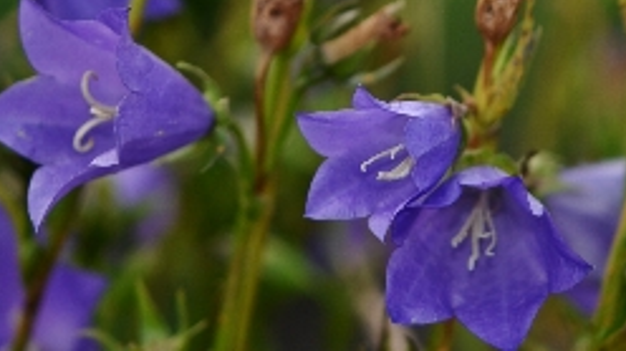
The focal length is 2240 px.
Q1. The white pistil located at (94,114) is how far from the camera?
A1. 34.6 cm

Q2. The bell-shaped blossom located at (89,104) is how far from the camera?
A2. 34.6 cm

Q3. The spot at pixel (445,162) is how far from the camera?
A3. 30.5 cm

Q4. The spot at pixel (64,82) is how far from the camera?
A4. 34.5 cm

